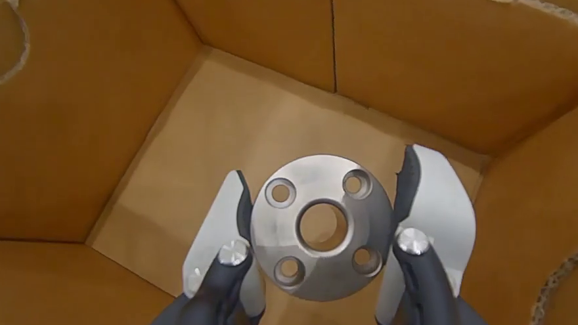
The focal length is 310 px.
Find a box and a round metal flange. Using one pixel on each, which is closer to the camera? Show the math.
Box: at (167, 21), depth ~ 25.4 cm
Round metal flange: at (330, 270), depth ~ 11.2 cm
Depths: 11.2 < 25.4
Closer: round metal flange
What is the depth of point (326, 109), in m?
0.284
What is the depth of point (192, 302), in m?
0.077
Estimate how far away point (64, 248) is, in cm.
23.8
